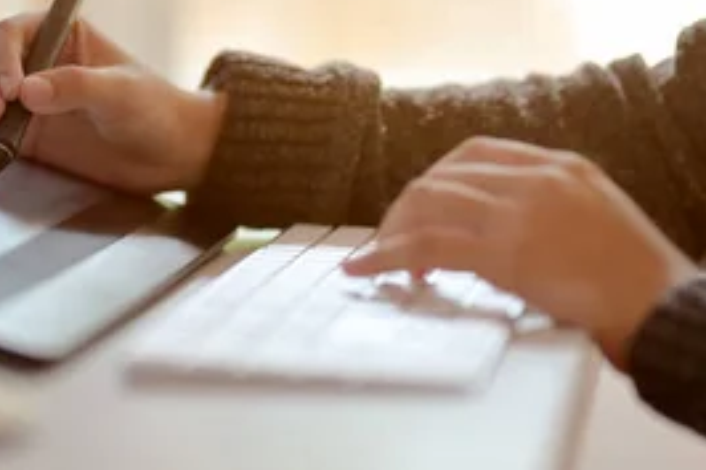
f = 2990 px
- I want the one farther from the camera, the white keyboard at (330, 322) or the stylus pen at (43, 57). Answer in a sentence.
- Between the white keyboard at (330, 322) and the stylus pen at (43, 57), the one lying at greater depth is the stylus pen.
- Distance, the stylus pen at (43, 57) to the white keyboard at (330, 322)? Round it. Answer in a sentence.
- Between the stylus pen at (43, 57) and the white keyboard at (330, 322), the distance is 0.33m.
